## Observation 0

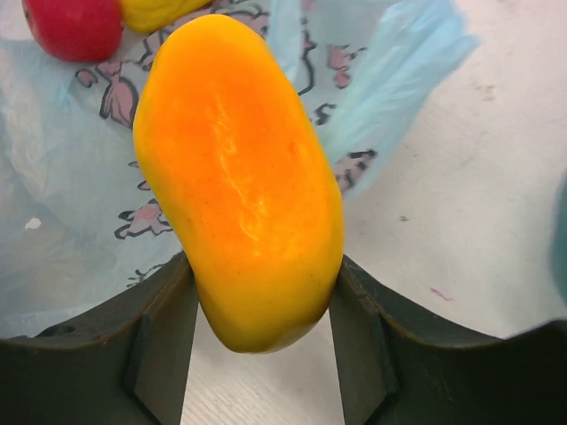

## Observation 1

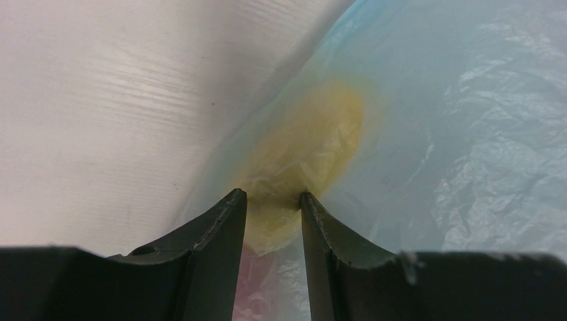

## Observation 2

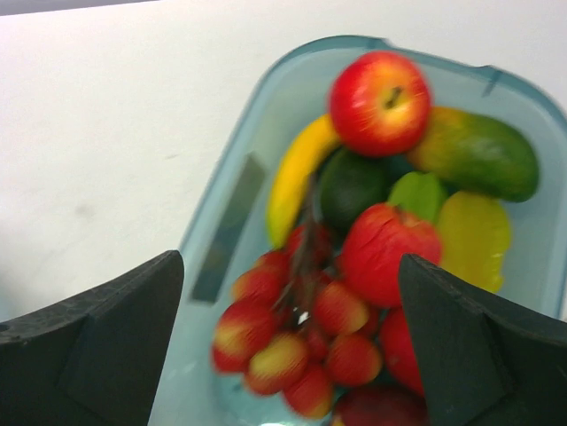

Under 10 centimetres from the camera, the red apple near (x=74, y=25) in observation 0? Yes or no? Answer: No.
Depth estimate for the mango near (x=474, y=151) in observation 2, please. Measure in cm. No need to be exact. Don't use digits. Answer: Twenty-eight centimetres.
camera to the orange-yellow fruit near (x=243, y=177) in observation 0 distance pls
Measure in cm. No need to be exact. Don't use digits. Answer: Eleven centimetres.
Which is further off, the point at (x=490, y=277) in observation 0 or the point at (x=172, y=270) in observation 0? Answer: The point at (x=490, y=277) in observation 0.
